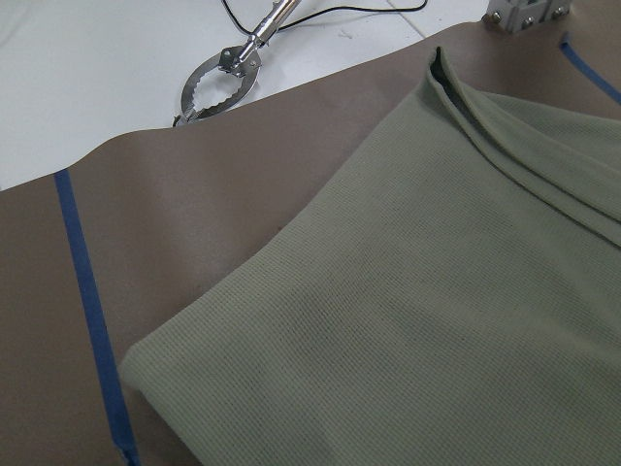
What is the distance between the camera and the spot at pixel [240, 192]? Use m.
The camera is 0.306 m from the spot at pixel [240, 192].
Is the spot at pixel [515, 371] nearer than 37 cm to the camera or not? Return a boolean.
True
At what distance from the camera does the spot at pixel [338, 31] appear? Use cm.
Estimated at 56.8 cm.
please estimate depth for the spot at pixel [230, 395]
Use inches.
Roughly 9.2 in.
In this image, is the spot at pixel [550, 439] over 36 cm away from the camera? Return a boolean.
False
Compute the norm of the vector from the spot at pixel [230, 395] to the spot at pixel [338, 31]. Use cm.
That's roughly 48.3 cm.
